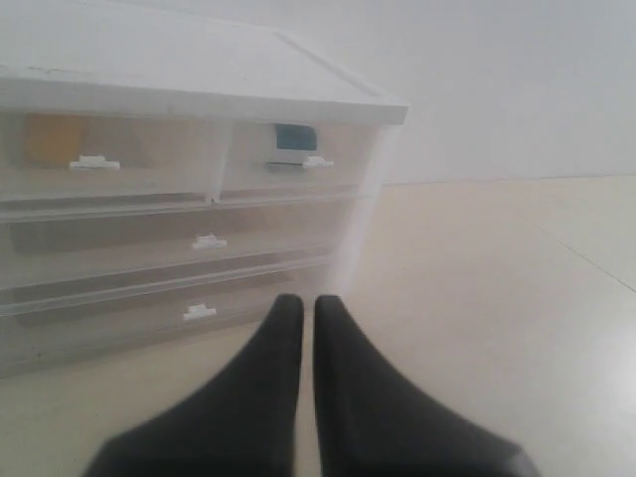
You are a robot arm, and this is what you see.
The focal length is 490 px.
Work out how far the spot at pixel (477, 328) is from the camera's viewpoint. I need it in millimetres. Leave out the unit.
559
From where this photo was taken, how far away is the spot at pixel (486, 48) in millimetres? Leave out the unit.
762
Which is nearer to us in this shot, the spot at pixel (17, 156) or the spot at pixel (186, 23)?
spot at pixel (17, 156)
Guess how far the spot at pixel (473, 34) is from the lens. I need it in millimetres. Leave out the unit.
735
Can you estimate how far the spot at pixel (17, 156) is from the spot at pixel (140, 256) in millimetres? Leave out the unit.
115
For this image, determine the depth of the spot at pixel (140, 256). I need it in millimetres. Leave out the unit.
388
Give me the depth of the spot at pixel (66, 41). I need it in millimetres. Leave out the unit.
349
